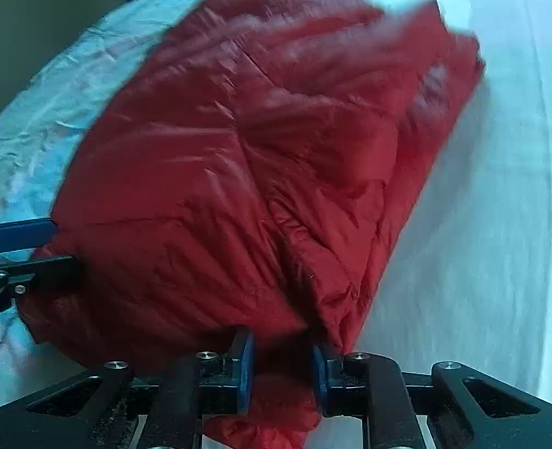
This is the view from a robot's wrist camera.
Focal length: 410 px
The range from the camera to the surface at (11, 136) is 0.481m.
Out of the surface at (217, 336) and the surface at (108, 309), the one further from the camera is the surface at (108, 309).
Of the surface at (238, 434) and the surface at (392, 388), the one sitting further away is the surface at (238, 434).
In camera coordinates, the surface at (37, 412) has a depth of 0.063m.
